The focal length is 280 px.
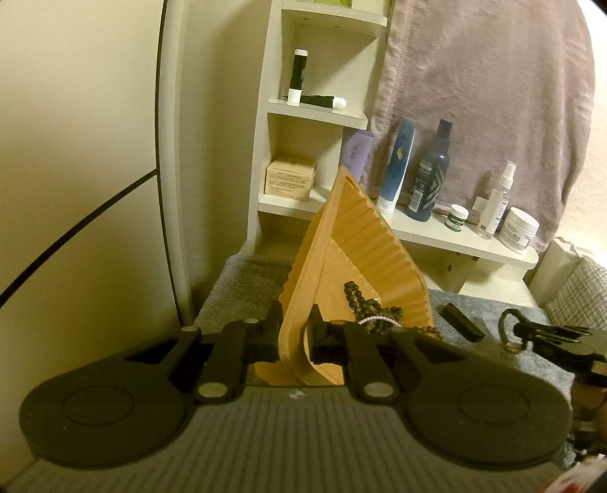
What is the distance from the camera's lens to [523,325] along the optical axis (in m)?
0.270

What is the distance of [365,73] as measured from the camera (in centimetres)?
34.4

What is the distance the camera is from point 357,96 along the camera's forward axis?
36.4 cm

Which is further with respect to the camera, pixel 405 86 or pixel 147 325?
pixel 147 325

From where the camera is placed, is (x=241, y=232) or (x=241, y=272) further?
(x=241, y=232)

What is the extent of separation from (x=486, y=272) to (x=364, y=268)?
0.321m

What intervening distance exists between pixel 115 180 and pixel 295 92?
0.845 feet

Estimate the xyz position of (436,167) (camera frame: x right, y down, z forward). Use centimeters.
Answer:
(19.2, -10.0, 34.9)

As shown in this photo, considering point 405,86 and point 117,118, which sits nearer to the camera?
point 117,118

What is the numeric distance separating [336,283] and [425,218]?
19.3cm

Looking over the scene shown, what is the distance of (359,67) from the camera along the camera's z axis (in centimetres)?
34.1

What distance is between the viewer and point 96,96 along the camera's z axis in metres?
0.226

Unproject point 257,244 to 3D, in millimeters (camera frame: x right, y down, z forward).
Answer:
(-61, 6, 423)

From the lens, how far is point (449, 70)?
12.03 inches

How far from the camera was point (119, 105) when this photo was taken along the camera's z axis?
0.884 ft

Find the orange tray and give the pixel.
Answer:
(364, 258)

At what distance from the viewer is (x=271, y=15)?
24.1cm

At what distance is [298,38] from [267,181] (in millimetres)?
215
